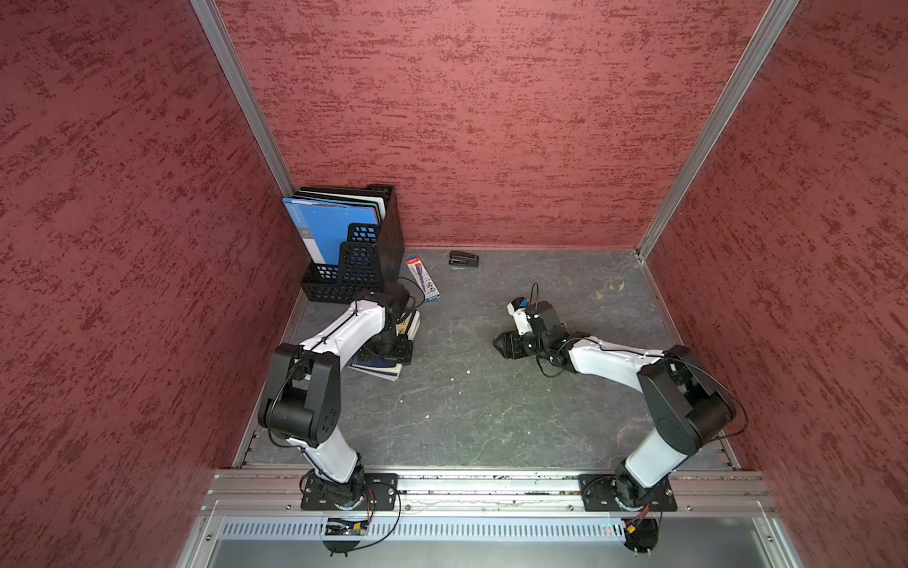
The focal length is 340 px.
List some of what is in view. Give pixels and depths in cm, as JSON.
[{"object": "aluminium mounting rail", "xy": [453, 494], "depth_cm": 76.8}, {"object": "black mesh file organizer", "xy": [373, 253], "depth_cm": 87.5}, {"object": "blue folder in organizer", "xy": [323, 227], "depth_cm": 94.0}, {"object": "dark folders in organizer", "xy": [331, 195], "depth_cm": 93.4}]
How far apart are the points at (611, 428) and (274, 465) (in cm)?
81.8
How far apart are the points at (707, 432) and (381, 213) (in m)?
0.831
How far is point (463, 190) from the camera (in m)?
1.067
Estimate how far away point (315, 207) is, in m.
0.898
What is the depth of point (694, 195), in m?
1.014
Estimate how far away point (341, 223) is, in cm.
91.7
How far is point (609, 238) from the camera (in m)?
1.228
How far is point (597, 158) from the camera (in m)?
0.984
